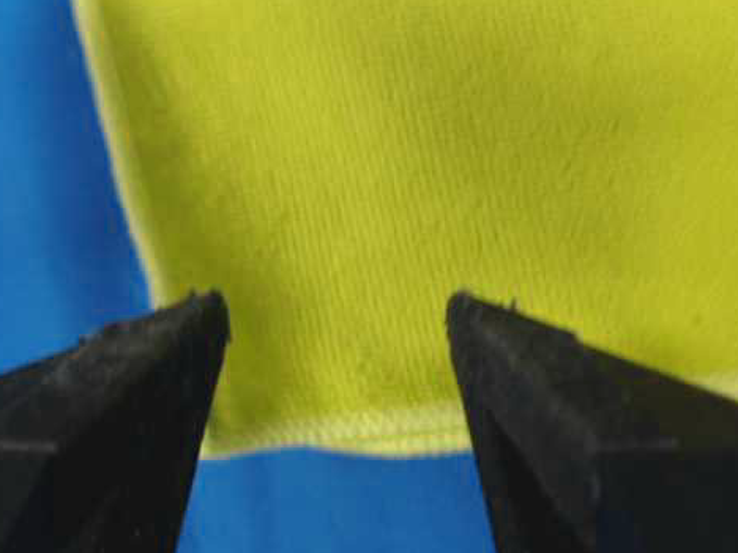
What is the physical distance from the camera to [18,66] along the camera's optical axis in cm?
23.8

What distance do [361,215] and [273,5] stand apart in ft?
0.157

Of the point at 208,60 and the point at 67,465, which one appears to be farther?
the point at 208,60

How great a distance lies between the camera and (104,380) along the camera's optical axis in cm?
10.9

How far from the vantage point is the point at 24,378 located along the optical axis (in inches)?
4.24

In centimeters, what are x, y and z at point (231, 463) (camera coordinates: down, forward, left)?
(4.2, 22.7, 3.1)

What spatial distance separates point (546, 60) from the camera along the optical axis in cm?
20.8

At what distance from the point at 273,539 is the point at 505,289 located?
0.076m

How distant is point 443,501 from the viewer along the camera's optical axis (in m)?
0.223

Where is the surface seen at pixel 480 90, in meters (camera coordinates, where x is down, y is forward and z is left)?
(-0.038, 0.208, -0.023)

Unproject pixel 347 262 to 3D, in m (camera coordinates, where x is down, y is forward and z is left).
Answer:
(-0.003, 0.207, 0.004)

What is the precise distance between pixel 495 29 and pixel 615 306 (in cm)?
6.1

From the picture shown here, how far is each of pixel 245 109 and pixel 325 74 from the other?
0.018 meters

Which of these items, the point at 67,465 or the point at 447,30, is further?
the point at 447,30

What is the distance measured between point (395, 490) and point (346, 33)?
98 mm

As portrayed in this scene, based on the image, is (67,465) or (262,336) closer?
(67,465)

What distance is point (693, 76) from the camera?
20.4 centimetres

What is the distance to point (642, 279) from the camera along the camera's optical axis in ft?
0.661

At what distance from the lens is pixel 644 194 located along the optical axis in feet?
0.667

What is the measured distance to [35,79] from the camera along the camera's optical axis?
238 millimetres
